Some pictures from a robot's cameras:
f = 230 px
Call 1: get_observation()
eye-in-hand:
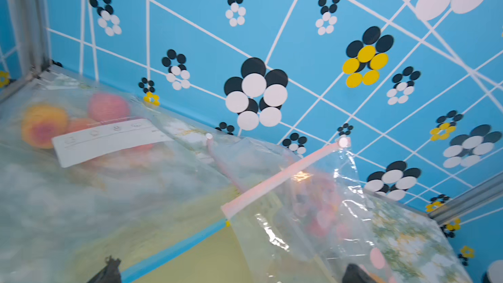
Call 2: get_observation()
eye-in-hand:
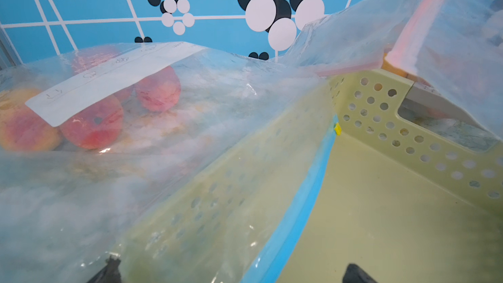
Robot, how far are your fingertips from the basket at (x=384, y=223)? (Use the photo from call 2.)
approx. 19.6 cm

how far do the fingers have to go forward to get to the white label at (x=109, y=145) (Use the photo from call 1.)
approx. 21.3 cm

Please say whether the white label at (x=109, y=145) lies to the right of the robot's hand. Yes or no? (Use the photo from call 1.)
no

